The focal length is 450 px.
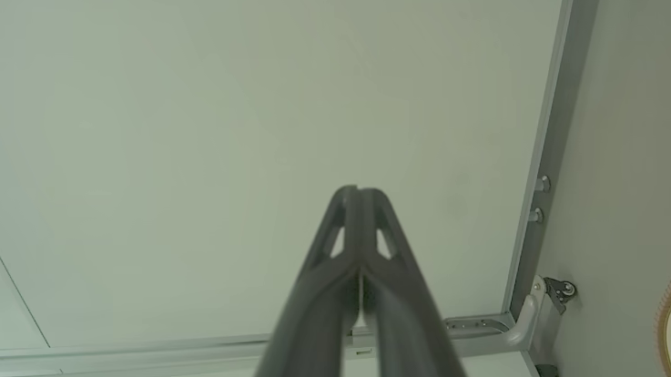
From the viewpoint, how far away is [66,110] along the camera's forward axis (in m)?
0.815

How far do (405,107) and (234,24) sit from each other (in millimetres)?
345

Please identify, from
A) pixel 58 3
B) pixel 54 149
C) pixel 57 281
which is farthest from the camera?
pixel 57 281

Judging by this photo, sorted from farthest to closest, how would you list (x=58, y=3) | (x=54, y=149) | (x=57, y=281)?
(x=57, y=281)
(x=54, y=149)
(x=58, y=3)

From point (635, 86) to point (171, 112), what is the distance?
79.9 centimetres

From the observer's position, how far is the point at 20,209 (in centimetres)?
92.3

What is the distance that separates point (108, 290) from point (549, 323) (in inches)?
39.79

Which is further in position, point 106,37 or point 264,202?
point 264,202

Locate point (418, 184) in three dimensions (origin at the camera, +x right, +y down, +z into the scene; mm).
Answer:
(175, -8, 939)

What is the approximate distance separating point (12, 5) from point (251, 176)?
0.496m

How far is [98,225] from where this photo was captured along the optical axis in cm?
95.1

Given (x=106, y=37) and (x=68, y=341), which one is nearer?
(x=106, y=37)

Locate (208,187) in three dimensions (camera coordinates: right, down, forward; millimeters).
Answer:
(-259, -2, 916)

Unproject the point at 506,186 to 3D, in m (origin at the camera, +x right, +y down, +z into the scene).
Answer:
(0.368, -0.004, 0.951)

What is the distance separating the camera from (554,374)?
1.025m

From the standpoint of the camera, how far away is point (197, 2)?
0.729 metres

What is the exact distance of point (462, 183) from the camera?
3.089 feet

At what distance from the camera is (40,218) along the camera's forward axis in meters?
0.935

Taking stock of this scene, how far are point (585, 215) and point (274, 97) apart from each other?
643mm

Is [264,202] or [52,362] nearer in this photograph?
[264,202]

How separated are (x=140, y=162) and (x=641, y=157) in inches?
35.02

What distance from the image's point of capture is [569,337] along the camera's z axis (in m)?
0.965

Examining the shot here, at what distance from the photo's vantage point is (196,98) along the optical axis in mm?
816
